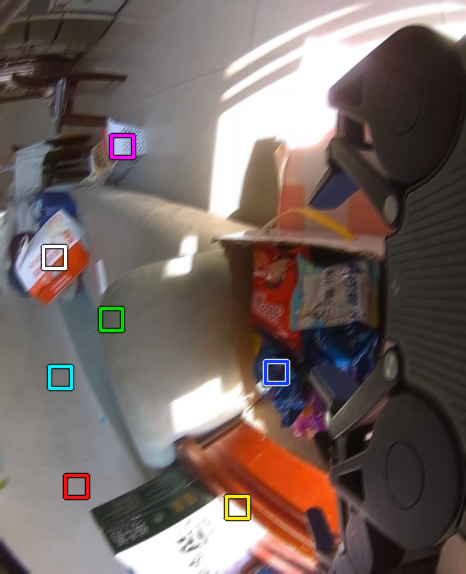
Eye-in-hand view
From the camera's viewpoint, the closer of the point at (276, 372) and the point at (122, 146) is the point at (276, 372).
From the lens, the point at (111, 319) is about 26 cm away.
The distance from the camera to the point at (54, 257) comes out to 89 cm.
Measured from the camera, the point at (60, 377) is 89 cm away.
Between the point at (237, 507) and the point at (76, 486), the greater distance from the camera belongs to the point at (76, 486).
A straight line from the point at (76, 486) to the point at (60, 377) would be 52 cm long.
